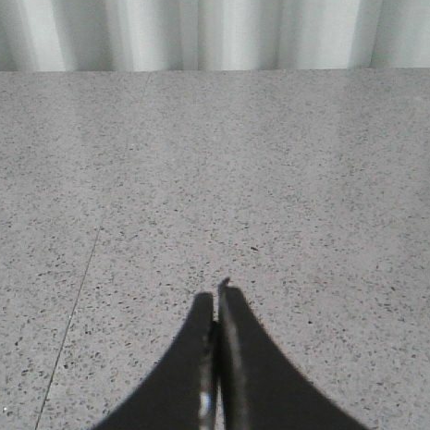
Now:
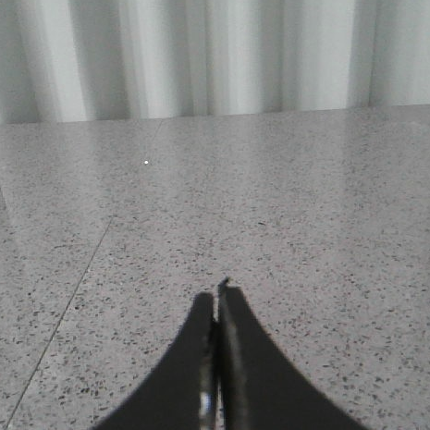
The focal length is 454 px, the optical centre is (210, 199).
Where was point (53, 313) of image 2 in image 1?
[43, 370]
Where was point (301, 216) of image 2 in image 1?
[295, 238]
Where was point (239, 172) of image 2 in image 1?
[231, 165]
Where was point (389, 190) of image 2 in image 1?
[386, 203]
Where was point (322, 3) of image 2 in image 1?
out of view
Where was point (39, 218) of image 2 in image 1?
[21, 227]
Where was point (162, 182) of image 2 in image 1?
[150, 177]
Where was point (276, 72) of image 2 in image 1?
[275, 23]
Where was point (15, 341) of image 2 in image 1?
[6, 408]
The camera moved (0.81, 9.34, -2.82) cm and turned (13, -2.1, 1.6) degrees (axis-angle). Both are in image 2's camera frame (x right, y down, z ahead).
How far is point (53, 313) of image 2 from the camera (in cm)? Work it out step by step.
Match in image 1: (43, 370)
Lens distortion: small
With the camera's turn undone = (43, 370) rotated by (-13, 2.1, -1.6) degrees = (49, 503)
Disparity in y = 503 - 313 = 190 px
Pixels from centre = 503 - 199 = 304 px
Depth = (focal length × move down - pixels from centre × move ahead) / disparity = (454 × 9.34 - 304 × (-2.82)) / 190 = (4240.36 - (-857.28)) / 190 = 5097.64 / 190 = 26.8 cm
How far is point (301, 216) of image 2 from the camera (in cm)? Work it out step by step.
Match in image 1: (295, 238)
Lens distortion: small
With the camera's turn undone = (295, 238) rotated by (-13, 2.1, -1.6) degrees = (319, 344)
Disparity in y = 344 - 216 = 128 px
Pixels from centre = 344 - 199 = 145 px
Depth = (focal length × move down - pixels from centre × move ahead) / disparity = (454 × 9.34 - 145 × (-2.82)) / 128 = (4240.36 - (-408.9)) / 128 = 4649.26 / 128 = 36.3 cm
